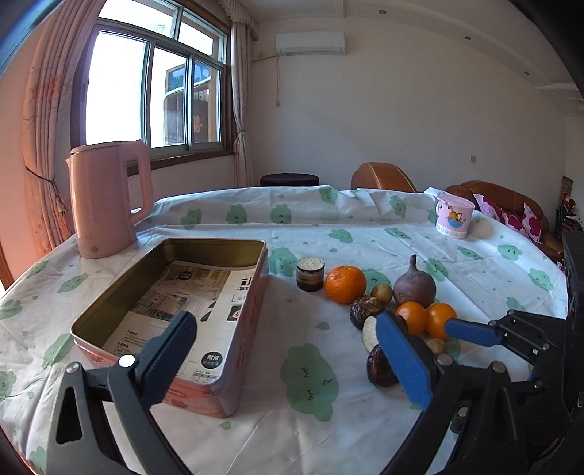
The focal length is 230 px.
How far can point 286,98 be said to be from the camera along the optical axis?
2166 mm

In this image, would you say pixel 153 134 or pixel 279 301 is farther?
pixel 153 134

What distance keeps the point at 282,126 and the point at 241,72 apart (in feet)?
2.69

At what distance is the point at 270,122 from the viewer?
2.32m

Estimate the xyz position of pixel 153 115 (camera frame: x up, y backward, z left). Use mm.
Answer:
(962, -1171, 947)

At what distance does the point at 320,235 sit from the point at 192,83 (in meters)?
1.93

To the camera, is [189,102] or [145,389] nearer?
[145,389]

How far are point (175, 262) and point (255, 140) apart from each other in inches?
99.36

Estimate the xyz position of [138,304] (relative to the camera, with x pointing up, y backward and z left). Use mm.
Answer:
(-65, -219, 175)

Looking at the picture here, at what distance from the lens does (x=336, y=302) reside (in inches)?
9.44

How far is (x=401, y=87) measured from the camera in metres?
1.80

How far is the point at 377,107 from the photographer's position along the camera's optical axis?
199.6 cm

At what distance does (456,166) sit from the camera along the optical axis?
6.631 feet

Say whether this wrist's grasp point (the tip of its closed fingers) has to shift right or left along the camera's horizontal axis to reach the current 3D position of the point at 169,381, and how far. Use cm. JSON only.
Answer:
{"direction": "left", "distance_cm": 4.8}

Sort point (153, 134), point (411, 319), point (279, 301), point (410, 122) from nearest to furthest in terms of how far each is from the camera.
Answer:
point (411, 319), point (279, 301), point (153, 134), point (410, 122)

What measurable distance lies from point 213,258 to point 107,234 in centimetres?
24.1

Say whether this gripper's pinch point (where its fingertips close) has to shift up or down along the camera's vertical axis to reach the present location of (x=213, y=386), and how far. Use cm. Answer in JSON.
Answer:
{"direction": "down", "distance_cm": 4.2}

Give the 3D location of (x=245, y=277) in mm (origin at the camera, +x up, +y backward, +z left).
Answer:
(-34, -275, 51)

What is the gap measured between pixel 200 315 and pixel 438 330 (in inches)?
9.48

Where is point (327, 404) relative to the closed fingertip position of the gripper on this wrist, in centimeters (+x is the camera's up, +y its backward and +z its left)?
(-7.6, 0.0, -3.1)

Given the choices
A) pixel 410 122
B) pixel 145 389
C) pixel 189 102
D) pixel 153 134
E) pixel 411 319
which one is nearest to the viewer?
pixel 145 389

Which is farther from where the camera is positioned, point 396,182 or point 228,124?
point 228,124

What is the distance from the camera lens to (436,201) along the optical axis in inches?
20.21

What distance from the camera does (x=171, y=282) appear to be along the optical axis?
0.27 m

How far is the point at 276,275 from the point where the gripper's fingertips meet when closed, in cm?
15.9

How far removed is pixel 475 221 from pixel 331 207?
1.283ft

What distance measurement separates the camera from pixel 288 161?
8.150 feet
